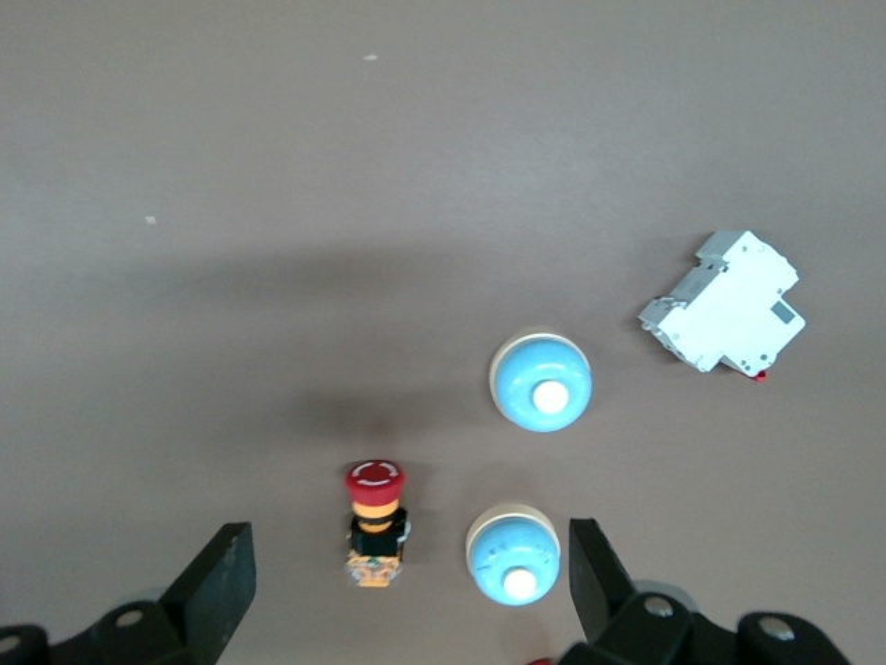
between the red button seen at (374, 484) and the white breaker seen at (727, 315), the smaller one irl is the red button.
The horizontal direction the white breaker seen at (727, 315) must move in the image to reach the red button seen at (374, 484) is left.
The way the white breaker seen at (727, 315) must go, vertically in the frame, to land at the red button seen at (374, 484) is down.
